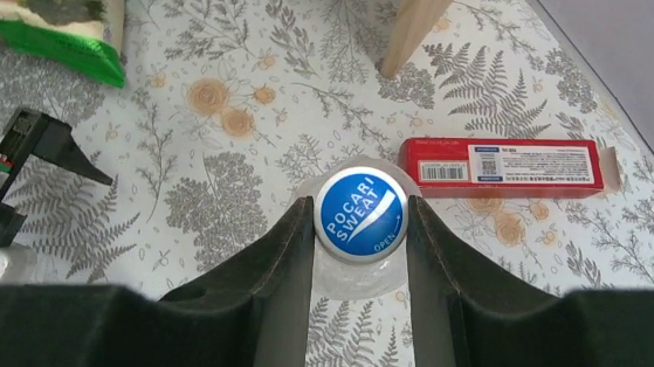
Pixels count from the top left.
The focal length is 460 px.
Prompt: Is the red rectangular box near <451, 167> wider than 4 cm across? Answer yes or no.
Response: yes

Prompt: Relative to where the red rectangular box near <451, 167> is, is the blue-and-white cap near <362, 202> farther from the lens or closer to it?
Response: closer

